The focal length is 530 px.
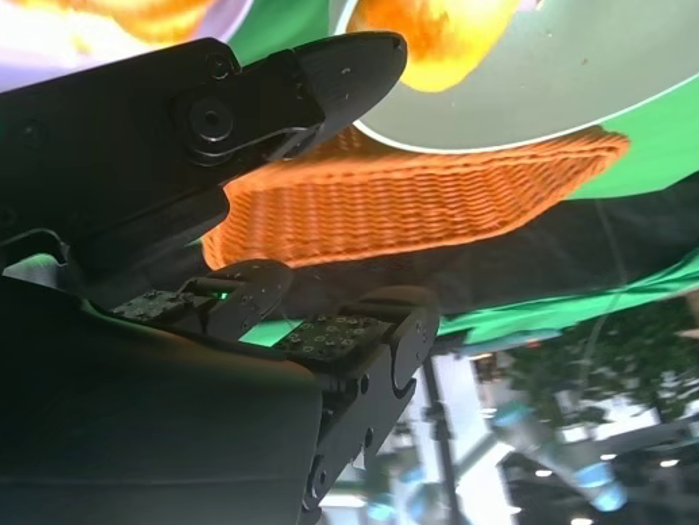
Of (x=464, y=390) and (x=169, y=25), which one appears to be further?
(x=464, y=390)

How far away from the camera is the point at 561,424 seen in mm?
1193

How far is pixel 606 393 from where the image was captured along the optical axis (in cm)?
406.0

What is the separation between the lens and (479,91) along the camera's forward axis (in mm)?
272

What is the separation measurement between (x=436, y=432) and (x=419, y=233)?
1.597ft

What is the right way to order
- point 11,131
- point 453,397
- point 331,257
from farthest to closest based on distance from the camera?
point 453,397
point 331,257
point 11,131

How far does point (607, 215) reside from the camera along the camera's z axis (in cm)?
107.7

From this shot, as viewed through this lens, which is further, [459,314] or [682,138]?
[459,314]

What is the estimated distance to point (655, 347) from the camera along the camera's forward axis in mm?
3825

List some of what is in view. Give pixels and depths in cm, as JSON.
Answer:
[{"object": "bowl bread", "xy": [446, 6], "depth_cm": 15.7}, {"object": "basket", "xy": [406, 202], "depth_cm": 47.7}]

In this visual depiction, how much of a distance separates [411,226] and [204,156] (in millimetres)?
408

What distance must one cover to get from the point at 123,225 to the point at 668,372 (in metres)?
4.527

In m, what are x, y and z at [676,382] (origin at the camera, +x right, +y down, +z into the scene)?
(2.369, 0.867, 3.876)

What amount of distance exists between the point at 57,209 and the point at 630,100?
0.898 ft

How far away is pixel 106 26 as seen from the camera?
0.215 meters

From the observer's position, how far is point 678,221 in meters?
1.086

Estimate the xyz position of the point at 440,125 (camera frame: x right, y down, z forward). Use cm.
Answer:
(4.4, -6.8, 25.9)

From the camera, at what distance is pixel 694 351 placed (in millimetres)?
3723
